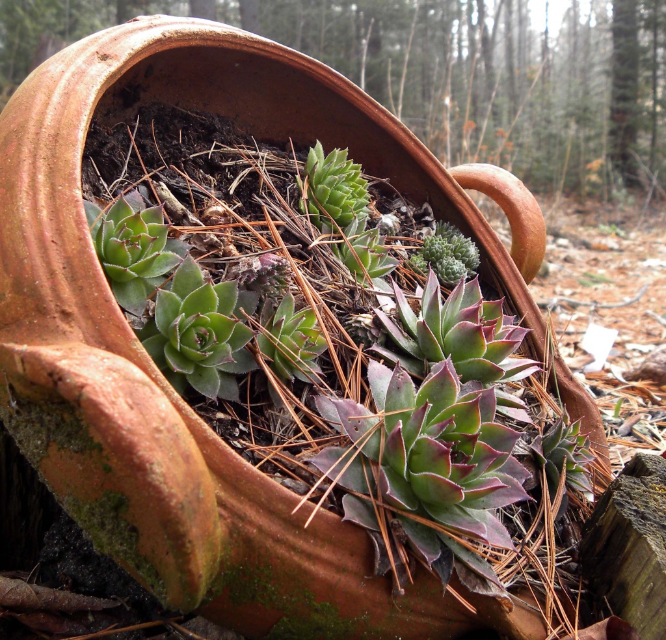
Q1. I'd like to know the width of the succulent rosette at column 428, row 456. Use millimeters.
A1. 108 millimeters.

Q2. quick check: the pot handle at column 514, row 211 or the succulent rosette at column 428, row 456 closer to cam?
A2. The succulent rosette.

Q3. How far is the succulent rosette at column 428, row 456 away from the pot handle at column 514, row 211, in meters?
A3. 0.252 meters.

